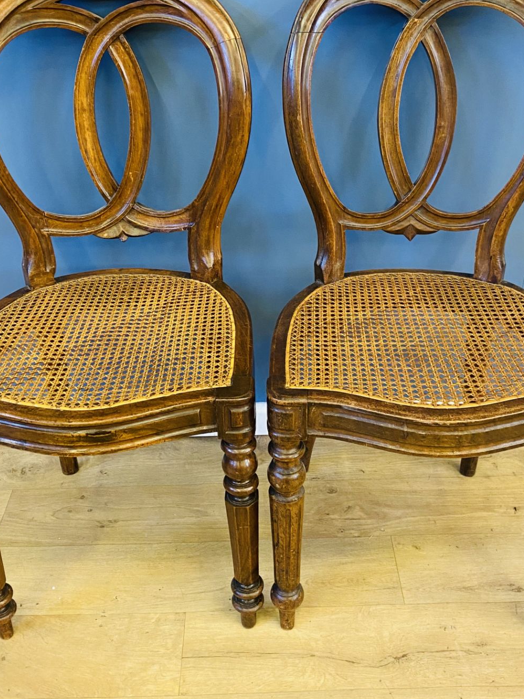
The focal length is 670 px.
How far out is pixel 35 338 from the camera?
3.84ft

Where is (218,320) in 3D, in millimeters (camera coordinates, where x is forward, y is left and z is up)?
(1193, 78, 52)

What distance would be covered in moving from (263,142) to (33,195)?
1.67ft

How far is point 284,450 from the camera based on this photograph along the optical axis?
108 centimetres

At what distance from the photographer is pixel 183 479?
162 cm

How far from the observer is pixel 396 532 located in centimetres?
147

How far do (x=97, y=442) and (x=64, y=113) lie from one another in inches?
27.8

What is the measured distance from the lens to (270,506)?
4.07 ft

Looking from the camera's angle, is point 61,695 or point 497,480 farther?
point 497,480

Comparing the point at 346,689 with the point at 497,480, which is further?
the point at 497,480

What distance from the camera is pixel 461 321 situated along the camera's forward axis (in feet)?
3.92

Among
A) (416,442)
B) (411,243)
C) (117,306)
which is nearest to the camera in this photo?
(416,442)

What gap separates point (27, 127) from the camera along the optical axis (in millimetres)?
1350

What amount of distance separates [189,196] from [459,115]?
23.0 inches

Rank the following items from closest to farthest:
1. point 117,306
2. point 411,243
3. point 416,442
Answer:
point 416,442
point 117,306
point 411,243

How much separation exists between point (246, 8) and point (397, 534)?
1118mm

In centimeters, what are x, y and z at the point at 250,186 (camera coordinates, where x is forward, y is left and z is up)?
(142, 3, 35)

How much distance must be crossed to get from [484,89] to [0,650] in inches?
55.9

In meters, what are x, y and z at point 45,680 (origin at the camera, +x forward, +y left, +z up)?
(1.21, 0.38, -0.57)

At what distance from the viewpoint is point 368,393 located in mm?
1039

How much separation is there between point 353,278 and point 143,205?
1.52ft

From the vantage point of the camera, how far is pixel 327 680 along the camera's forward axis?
3.94 ft
